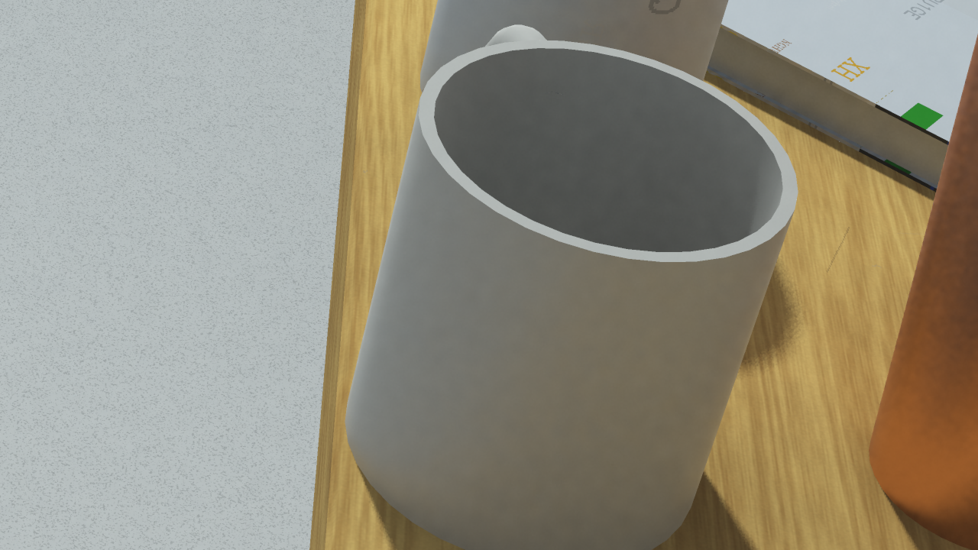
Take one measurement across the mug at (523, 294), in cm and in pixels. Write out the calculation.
Actual size ≈ 7.2 cm
Edges: (382, 258), (744, 351)
Size in pixels = √((744 - 382)² + (351 - 258)²) = 374 px
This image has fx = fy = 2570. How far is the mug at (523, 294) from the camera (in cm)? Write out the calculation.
Depth = focal length · actual size / size in pixels = 2570 · 7.2 / 374 = 49.5 cm
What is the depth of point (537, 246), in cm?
46.3
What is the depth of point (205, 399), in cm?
188.8
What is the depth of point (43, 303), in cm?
193.8
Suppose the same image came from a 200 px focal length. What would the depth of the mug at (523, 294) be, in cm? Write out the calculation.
Depth = focal length · actual size / size in pixels = 200 · 7.2 / 374 = 3.9 cm
